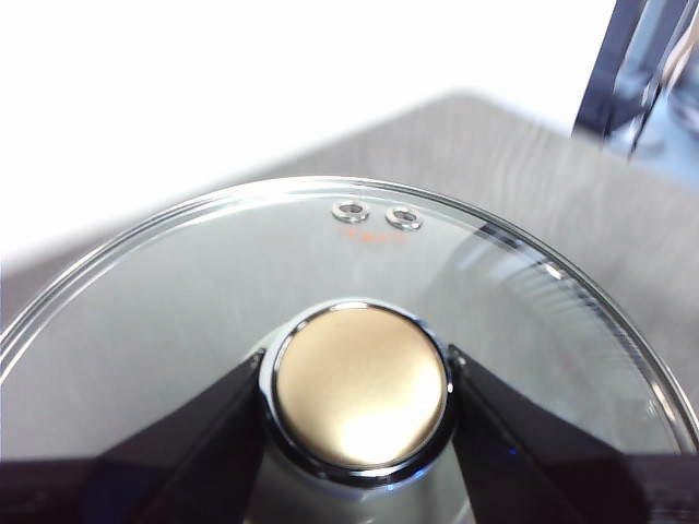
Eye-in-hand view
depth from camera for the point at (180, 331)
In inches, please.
7

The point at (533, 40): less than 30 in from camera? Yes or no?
No.

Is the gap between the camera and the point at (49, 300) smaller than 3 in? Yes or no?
No.

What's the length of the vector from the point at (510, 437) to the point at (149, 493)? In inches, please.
2

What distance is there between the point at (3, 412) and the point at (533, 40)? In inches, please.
49

